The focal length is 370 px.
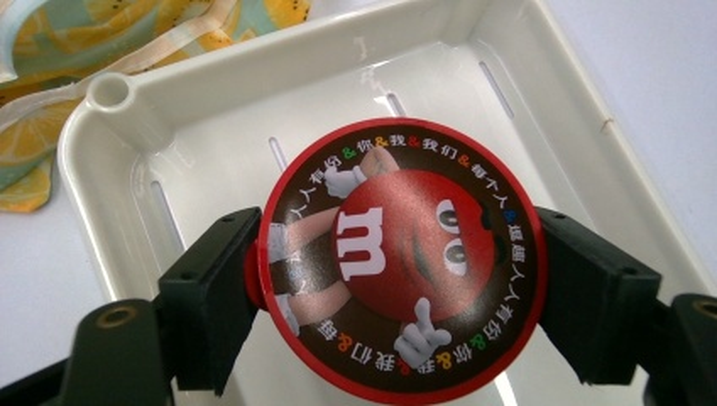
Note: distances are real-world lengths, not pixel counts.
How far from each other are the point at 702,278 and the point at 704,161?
10.3cm

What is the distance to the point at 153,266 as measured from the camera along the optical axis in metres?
0.15

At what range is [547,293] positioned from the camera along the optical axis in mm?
83

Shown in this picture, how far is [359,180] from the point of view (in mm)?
84

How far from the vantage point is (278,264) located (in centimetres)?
7.9

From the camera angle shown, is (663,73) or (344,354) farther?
(663,73)

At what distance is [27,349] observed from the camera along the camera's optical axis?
0.478 feet

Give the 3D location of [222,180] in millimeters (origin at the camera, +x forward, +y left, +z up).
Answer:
(168, 62, 10)

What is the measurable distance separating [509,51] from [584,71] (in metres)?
0.04

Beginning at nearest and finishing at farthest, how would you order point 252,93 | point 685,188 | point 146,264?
1. point 146,264
2. point 252,93
3. point 685,188

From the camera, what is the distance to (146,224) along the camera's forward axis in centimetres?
15.9

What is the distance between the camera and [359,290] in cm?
7.9

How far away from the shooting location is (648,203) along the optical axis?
0.16 metres

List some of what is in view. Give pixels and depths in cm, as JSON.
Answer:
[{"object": "white slotted tray", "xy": [127, 181], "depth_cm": 15.8}]

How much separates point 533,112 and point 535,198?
0.150ft

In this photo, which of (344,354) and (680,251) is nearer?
(344,354)

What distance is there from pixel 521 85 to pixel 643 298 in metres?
0.15

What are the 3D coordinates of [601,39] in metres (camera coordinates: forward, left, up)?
(0.221, -0.147, 0.099)
